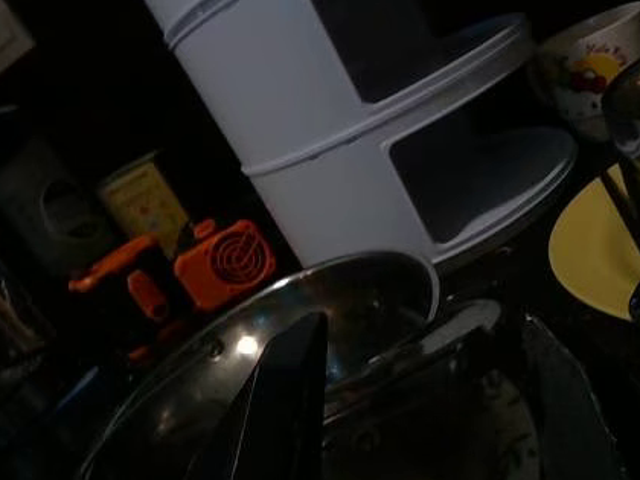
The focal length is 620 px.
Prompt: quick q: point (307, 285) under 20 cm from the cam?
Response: No.

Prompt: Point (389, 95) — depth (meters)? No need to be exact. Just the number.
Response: 0.37

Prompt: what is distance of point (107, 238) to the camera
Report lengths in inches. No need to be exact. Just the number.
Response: 25

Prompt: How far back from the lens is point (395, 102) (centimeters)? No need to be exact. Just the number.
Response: 35

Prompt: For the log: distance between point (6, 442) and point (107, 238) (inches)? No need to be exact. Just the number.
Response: 8

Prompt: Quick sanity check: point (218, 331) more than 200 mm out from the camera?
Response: Yes.

